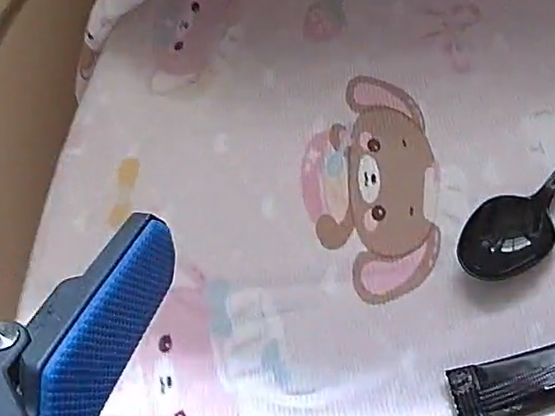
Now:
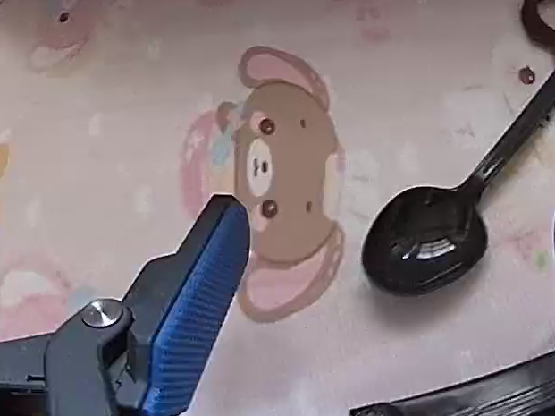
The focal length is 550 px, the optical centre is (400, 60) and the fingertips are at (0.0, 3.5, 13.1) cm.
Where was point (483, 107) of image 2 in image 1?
[551, 129]
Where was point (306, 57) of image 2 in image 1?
[403, 86]
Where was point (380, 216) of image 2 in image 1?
[471, 219]
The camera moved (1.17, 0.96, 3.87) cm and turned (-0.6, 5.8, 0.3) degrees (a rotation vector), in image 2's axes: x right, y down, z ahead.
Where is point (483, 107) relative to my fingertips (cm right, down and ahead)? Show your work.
In image 1: (551, 129)
Lens distortion: too large to triangulate
Depth by eye ≈ 18.3 cm
Right of the camera = (x − centre x) × depth ÷ focal length = (483 − 400) × 18.3 ÷ 550 = 2.8 cm
Down from the camera = (y − centre y) × depth ÷ focal length = (107 − 60) × 18.3 ÷ 550 = 1.6 cm
From the fingertips = (right, down, depth) − fingertips = (2.8, 1.6, 18.3) − (0.0, 3.5, 13.1) = (2.8, -1.9, 5.2) cm
If I closed now, would that point be between the fingertips? no
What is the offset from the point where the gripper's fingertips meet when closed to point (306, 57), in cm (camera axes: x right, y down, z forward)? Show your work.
In image 1: (403, 86)
Lens distortion: small
Without the rotation = (403, 86) rotated by (0.6, -5.8, -0.3) degrees = (347, 80)
Parallax in x = 347 − 306 = 41 px
Pixels from centre = 347 − 400 = -53 px
Depth = (focal length × move right − pixels from centre × move ahead) ÷ parallax = (550 × 1.17 − (-53) × 3.87) ÷ 41 = (643.5 − (-205.11)) ÷ 41 = 848.61 ÷ 41 = 20.7 cm
Right of the camera = (x − centre x) × depth ÷ focal length = (306 − 400) × 20.7 ÷ 550 = -3.5 cm
Down from the camera = (y − centre y) × depth ÷ focal length = (57 − 60) × 20.7 ÷ 550 = -0.1 cm
From the fingertips = (right, down, depth) − fingertips = (-3.5, -0.1, 20.7) − (0.0, 3.5, 13.1) = (-3.5, -3.6, 7.6) cm
If I closed now, would that point be between the fingertips? no
